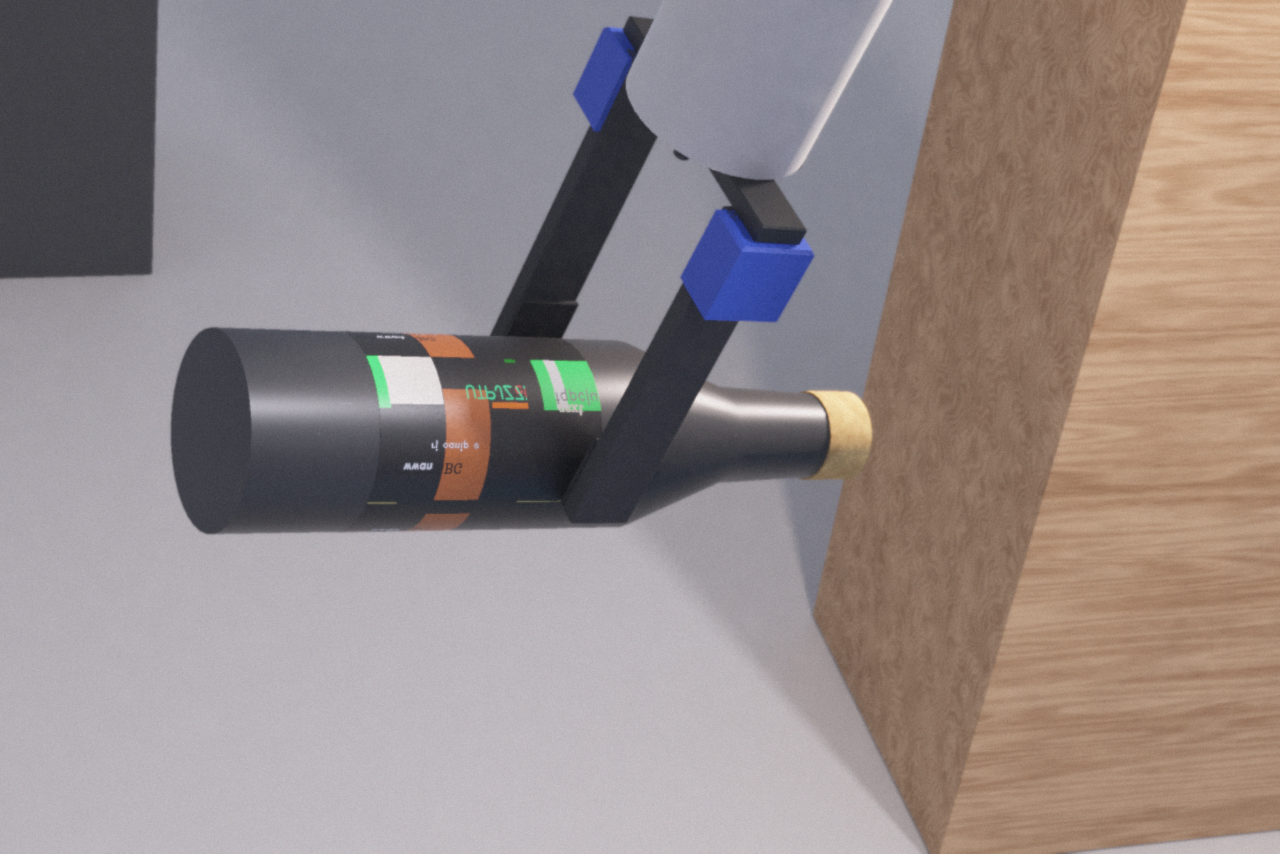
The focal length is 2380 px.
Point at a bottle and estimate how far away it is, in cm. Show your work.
Pixel: (455, 431)
Edges: (520, 337), (520, 528)
Size in the image = 528 − 337 = 191 px
Physical size ≈ 5.8 cm
Distance = focal length × physical size / size in the image = 2380 × 5.8 / 191 = 72.3 cm
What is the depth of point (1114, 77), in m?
1.551
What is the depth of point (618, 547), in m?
2.170
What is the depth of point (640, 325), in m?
2.483
